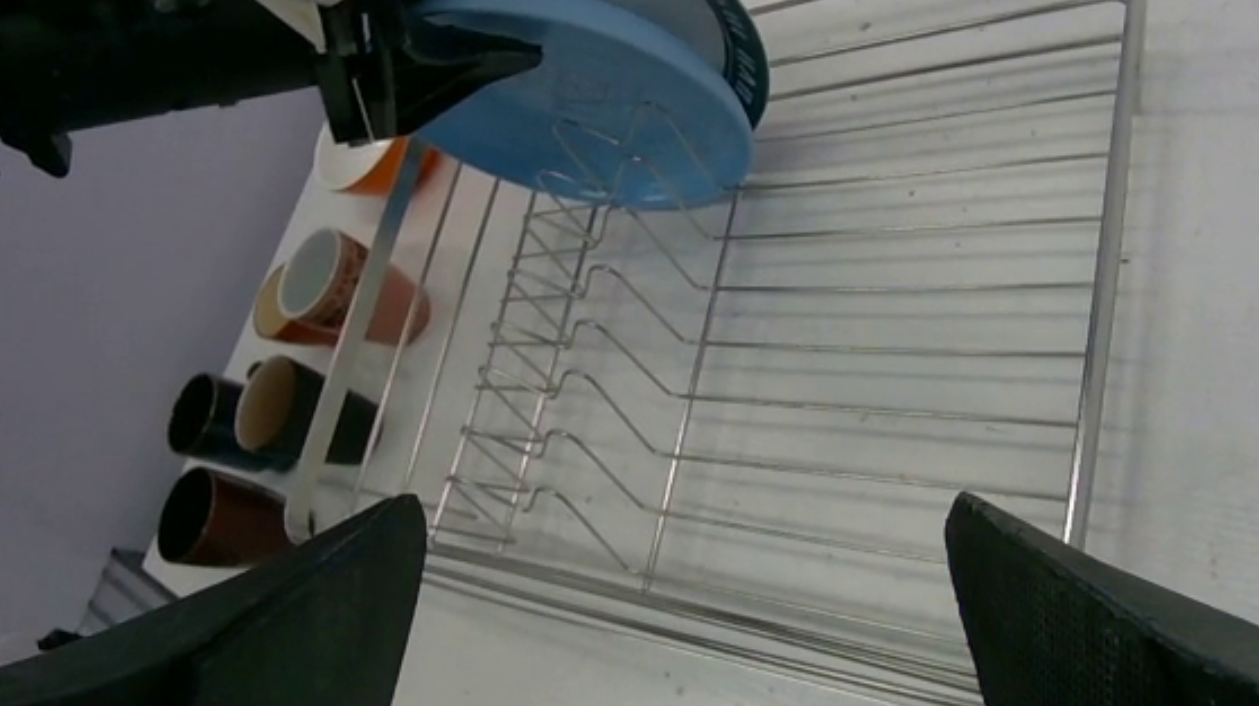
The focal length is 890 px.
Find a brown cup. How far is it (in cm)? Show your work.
Position in the image: (222, 519)
Edge pixels: (161, 516), (283, 516)
Span in pixels = 283 - 161 = 122 px
Physical span: about 8.3 cm
Depth = focal length * physical span / span in pixels = 890 * 8.3 / 122 = 60.5 cm
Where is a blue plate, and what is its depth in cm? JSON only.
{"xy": [621, 118], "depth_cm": 47.1}
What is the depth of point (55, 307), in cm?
73.9
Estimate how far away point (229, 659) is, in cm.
8.6
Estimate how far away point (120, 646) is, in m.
0.082
